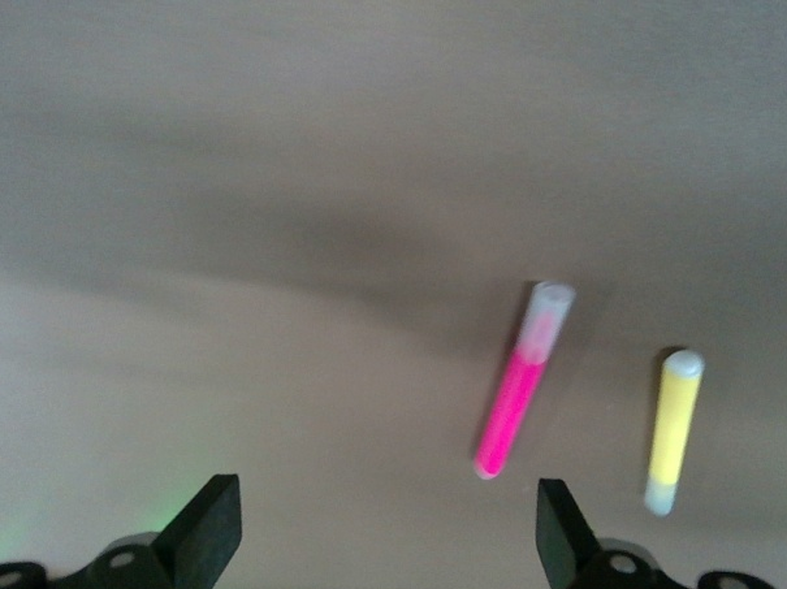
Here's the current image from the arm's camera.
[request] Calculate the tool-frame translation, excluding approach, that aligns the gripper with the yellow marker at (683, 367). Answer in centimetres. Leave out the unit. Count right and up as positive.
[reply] 12.9, 3.4
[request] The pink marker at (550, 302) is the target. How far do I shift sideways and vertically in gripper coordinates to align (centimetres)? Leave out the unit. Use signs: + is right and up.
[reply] 6.4, 6.5
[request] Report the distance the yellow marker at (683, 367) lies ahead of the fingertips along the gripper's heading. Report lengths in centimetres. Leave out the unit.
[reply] 6.5
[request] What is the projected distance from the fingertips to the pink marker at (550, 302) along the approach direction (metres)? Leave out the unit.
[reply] 0.049
